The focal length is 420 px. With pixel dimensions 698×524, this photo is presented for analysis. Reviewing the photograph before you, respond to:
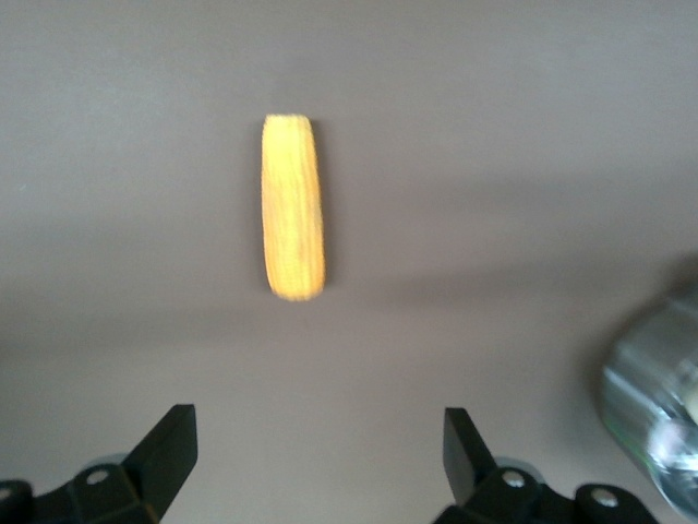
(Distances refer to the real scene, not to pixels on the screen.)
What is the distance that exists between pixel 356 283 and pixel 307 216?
9.8 centimetres

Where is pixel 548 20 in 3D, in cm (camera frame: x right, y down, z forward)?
(16.3, -20.3, 34.8)

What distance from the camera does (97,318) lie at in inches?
16.35

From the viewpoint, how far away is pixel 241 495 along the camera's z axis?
1.594 feet

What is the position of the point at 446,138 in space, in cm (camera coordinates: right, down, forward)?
(8.4, -11.1, 37.4)

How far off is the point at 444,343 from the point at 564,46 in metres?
0.291

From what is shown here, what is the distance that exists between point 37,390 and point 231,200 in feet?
0.966

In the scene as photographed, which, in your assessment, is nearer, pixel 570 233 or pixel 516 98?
pixel 516 98

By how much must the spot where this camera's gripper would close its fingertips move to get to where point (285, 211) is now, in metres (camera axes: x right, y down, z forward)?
(-0.043, -0.102, 0.176)

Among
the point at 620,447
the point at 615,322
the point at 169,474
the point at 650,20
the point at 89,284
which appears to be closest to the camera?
the point at 169,474

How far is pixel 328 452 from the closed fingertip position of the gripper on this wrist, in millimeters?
343

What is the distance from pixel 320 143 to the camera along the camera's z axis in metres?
0.373

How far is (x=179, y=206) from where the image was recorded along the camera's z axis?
385mm

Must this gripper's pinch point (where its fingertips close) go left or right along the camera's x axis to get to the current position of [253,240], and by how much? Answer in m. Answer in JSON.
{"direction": "left", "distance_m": 0.081}

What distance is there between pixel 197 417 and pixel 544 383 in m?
0.376

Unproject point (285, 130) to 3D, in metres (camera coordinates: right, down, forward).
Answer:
(-0.052, -0.104, 0.331)

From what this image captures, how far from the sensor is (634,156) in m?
0.384

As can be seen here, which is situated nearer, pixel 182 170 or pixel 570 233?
pixel 182 170

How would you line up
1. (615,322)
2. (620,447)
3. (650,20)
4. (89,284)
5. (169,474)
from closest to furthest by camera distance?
(169,474), (650,20), (89,284), (615,322), (620,447)

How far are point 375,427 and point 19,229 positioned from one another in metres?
0.403

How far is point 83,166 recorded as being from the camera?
1.220ft

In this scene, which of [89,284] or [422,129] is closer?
[422,129]

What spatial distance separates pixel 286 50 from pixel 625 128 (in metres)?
0.307

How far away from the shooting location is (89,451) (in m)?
0.461

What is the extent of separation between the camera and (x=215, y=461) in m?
0.470

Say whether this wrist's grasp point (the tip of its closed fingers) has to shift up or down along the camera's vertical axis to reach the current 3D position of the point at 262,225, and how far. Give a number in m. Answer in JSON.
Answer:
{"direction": "up", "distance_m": 0.095}

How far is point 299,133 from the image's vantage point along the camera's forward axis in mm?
333
